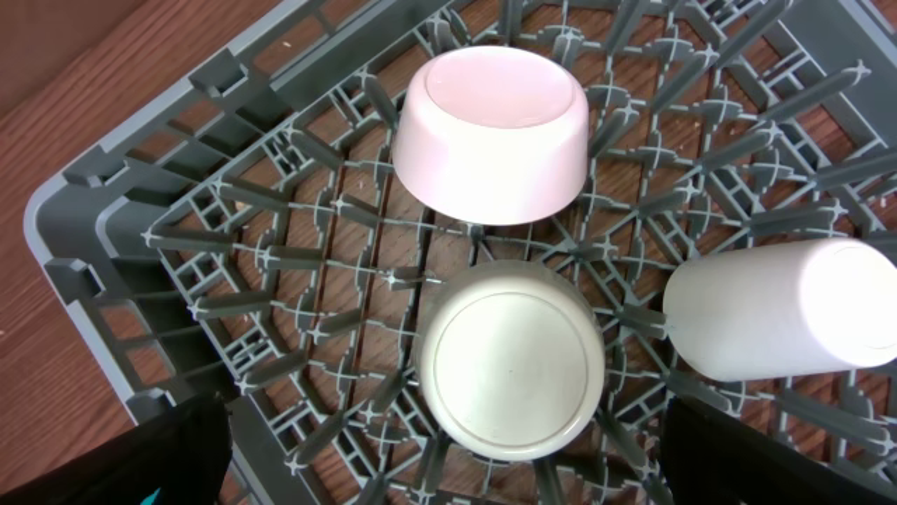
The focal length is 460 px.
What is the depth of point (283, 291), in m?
0.35
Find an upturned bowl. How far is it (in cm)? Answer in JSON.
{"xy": [489, 133], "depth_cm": 21.8}
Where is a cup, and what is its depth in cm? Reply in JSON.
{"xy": [785, 323], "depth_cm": 19.9}
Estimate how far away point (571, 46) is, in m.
0.27
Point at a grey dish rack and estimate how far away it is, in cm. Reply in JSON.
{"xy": [114, 223], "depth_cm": 30.8}
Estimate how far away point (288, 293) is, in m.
0.35
